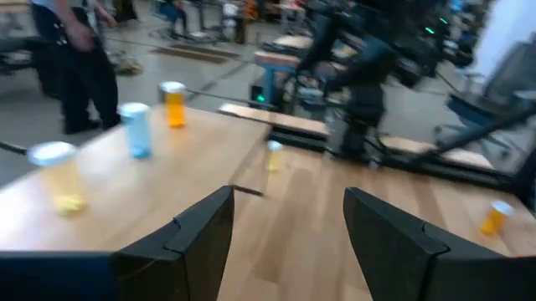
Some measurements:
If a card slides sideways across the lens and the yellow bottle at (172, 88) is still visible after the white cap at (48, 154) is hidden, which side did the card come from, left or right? left
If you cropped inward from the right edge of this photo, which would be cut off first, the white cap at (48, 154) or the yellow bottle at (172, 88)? the yellow bottle
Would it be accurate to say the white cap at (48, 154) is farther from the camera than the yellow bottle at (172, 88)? no
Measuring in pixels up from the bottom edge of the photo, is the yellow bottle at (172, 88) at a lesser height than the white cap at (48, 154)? no
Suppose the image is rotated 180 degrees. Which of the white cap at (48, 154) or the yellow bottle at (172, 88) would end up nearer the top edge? the white cap
